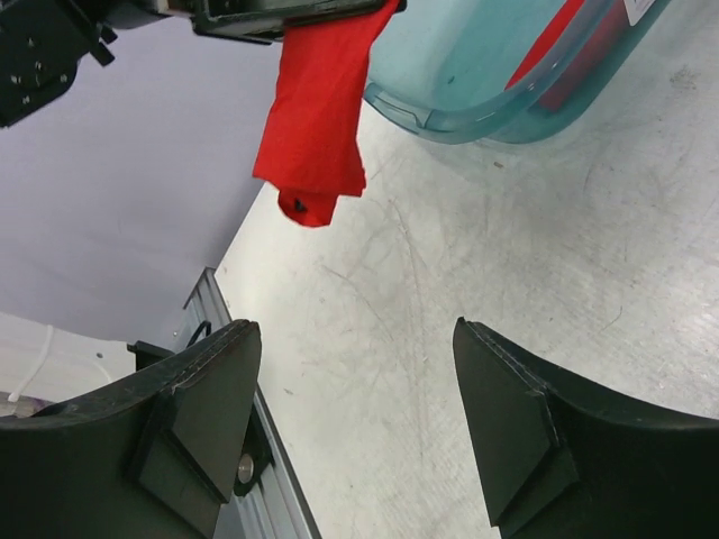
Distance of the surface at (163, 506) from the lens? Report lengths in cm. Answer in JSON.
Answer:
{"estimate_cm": 7.8}
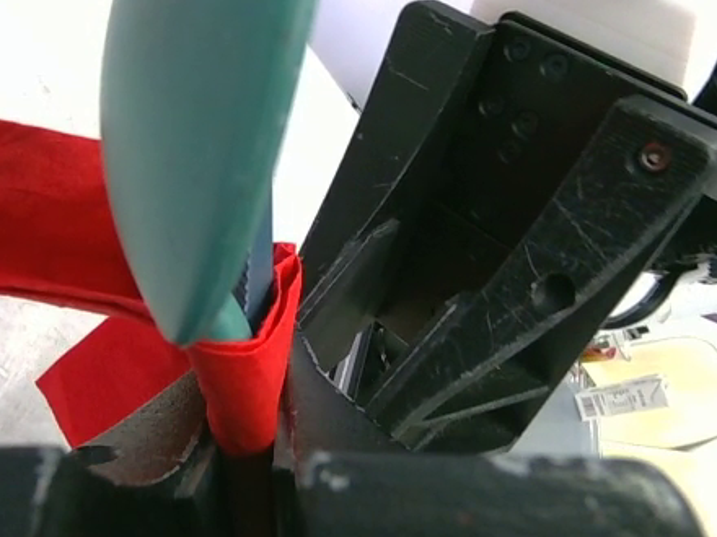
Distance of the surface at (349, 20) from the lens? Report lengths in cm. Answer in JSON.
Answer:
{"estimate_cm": 68.9}
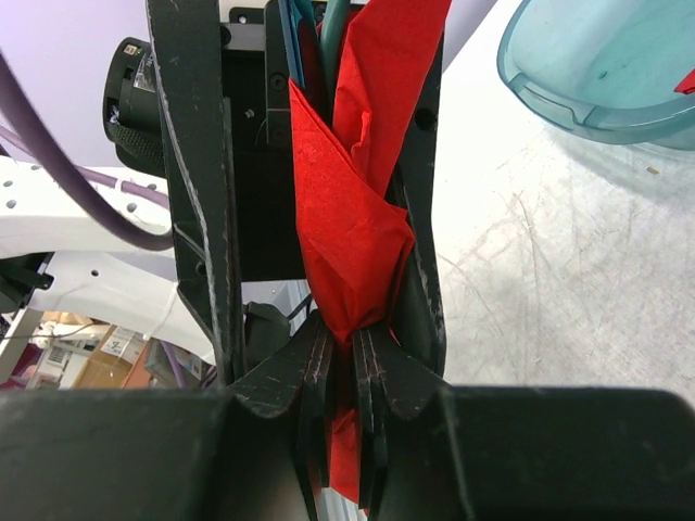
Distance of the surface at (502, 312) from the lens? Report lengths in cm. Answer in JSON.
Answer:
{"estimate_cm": 38.6}
